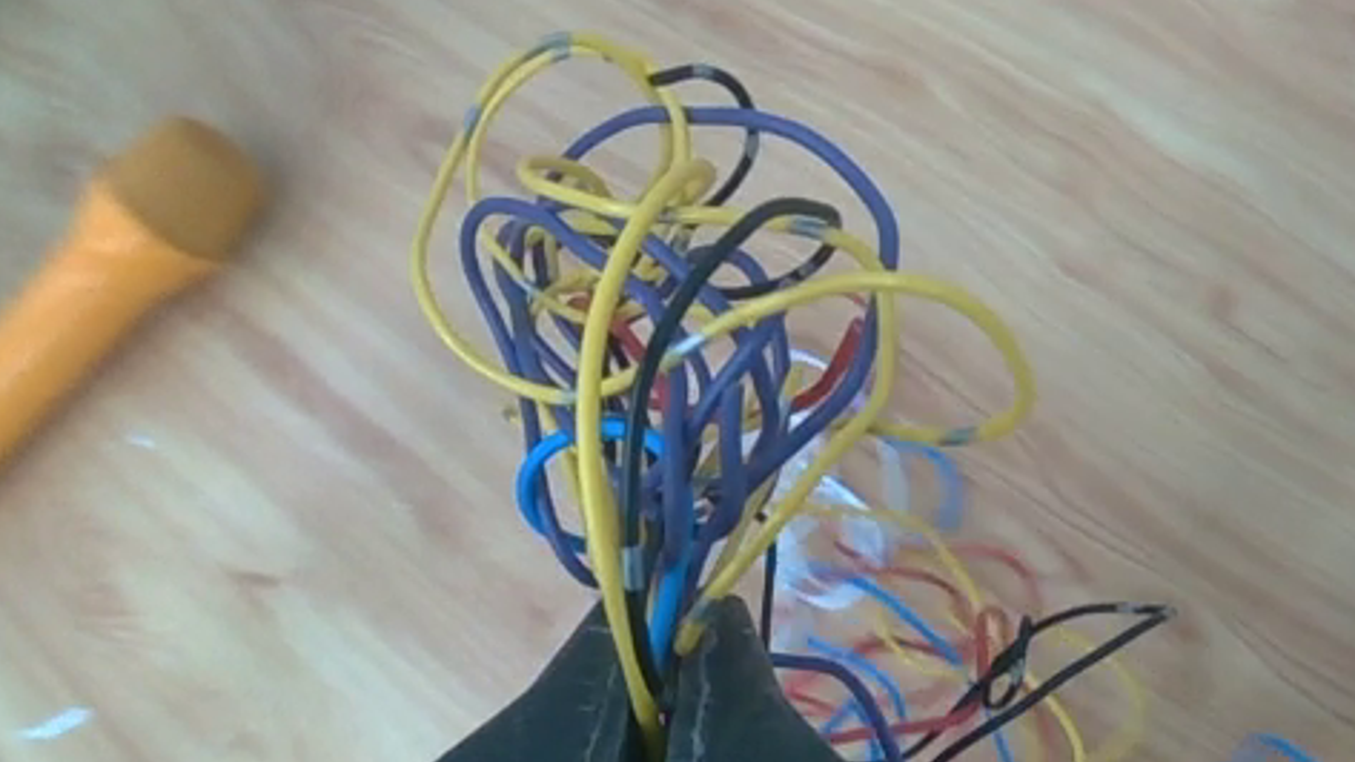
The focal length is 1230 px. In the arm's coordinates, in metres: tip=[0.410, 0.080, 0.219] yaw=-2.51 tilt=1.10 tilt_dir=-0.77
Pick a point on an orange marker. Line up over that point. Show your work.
Orange marker: at (173, 199)
Going straight down, the gripper lands at: (921, 684)
Gap right in the picture ≈ -0.230 m
Gap up in the picture ≈ 0.158 m
Picture right, in the arm's axes = (cos(yaw), sin(yaw)) = (cos(-2.51), sin(-2.51)) = (-0.807, -0.590)
Picture up, in the arm's axes = (-sin(yaw), cos(yaw)) = (0.590, -0.807)
Move = gap right · picture right + gap up · picture up = -0.230 · (-0.807, -0.590) + 0.158 · (0.590, -0.807) = (0.279, 0.008) m
Target = tip + move = (0.410, 0.080) + (0.279, 0.008) = (0.689, 0.088) m
Distance to move = √(0.279² + 0.008²) = 0.279 m
Already lined up (within 0.02 m)? 0.279 ≥ 0.02, so no
